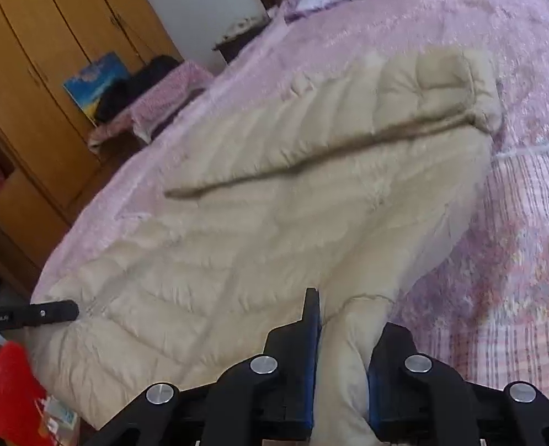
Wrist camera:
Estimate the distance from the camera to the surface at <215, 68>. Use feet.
Approximately 7.6 feet.
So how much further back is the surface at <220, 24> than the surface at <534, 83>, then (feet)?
Approximately 6.1 feet.
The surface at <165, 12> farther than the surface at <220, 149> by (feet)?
Approximately 5.7 feet.
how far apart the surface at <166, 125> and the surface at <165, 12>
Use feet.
Approximately 3.9 feet.
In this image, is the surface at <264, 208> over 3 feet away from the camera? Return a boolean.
False
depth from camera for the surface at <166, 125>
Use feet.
Approximately 5.9 feet.
